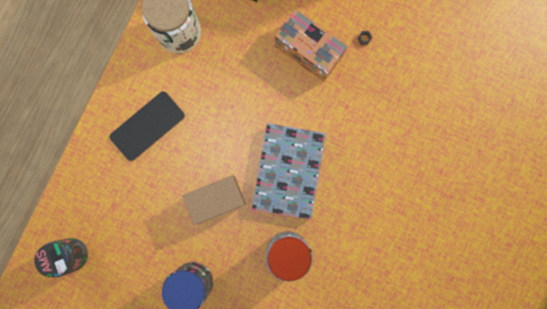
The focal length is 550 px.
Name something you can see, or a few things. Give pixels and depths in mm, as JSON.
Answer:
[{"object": "jar", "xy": [61, 257], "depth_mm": 989}, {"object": "book", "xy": [288, 171], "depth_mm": 1079}]

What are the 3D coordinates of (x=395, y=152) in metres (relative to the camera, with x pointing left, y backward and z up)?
(-0.247, -1.113, 0.004)

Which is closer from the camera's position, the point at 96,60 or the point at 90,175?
the point at 90,175

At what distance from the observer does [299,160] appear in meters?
1.081

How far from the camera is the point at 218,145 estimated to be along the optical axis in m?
1.113

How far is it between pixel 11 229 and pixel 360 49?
53.82 inches

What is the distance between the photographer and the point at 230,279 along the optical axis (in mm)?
1091

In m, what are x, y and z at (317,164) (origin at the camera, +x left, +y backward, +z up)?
(-0.087, -1.080, -0.020)

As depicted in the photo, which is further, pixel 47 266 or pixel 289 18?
pixel 289 18

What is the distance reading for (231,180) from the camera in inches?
40.47

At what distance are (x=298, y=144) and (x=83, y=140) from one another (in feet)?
1.410

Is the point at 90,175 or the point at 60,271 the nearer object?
the point at 60,271

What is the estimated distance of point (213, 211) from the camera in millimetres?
1023

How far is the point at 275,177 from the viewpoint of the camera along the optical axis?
107.8 cm

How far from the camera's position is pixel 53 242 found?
100.8cm

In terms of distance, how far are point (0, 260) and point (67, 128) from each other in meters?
0.494

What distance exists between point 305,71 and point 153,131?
0.329m

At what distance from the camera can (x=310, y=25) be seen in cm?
105.7
